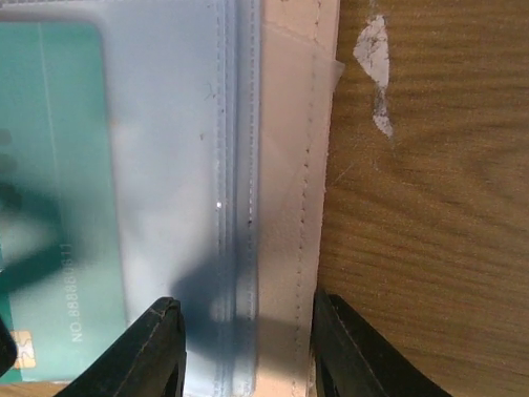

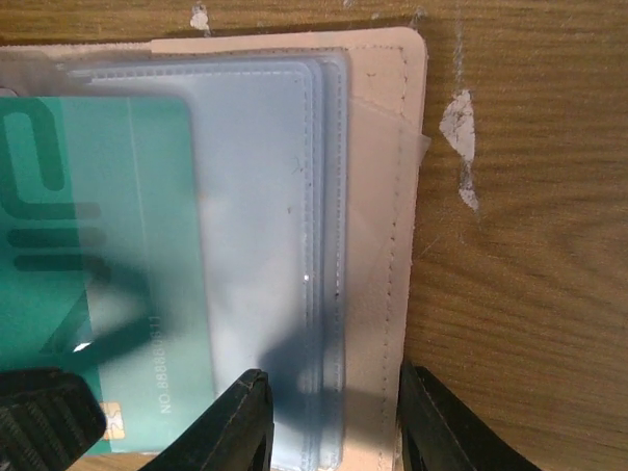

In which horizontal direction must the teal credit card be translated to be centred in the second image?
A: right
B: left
A
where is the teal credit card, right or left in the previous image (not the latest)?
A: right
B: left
B
